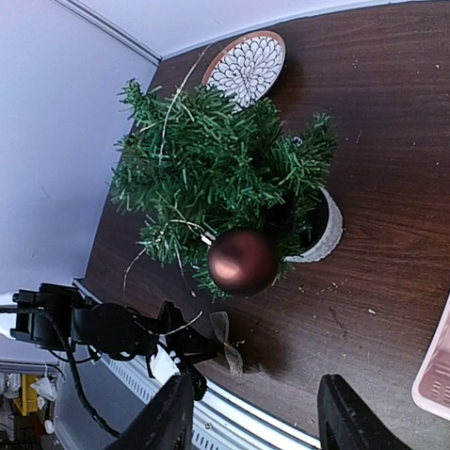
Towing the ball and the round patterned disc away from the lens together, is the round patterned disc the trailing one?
No
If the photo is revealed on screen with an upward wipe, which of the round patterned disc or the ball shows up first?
The ball
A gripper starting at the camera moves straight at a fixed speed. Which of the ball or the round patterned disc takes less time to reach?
The ball
